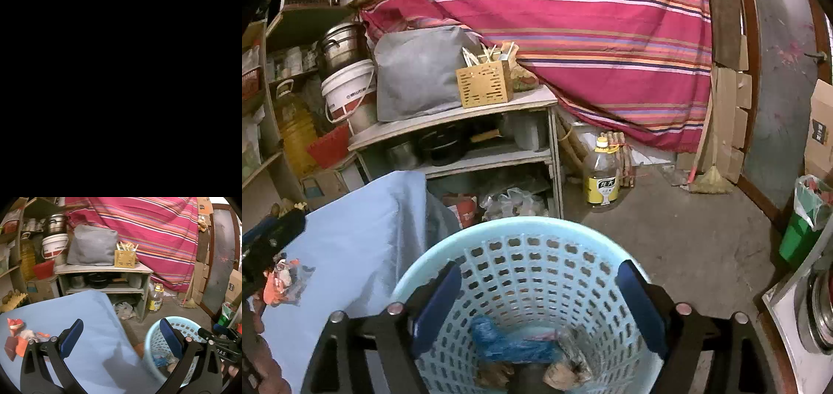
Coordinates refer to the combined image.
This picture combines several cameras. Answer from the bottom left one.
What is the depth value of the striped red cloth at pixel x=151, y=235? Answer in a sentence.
The distance between the lens and the striped red cloth at pixel x=151, y=235 is 86.4 centimeters.
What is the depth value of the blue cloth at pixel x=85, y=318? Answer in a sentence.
The distance between the lens and the blue cloth at pixel x=85, y=318 is 29.9 centimeters.
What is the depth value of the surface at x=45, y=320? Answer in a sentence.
The distance between the lens and the surface at x=45, y=320 is 25.6 centimeters.
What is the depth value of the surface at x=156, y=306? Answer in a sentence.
The distance between the lens and the surface at x=156, y=306 is 103.9 centimeters.
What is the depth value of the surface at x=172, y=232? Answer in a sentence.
The distance between the lens and the surface at x=172, y=232 is 85.8 centimeters.
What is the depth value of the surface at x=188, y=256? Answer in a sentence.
The distance between the lens and the surface at x=188, y=256 is 101.7 centimeters.
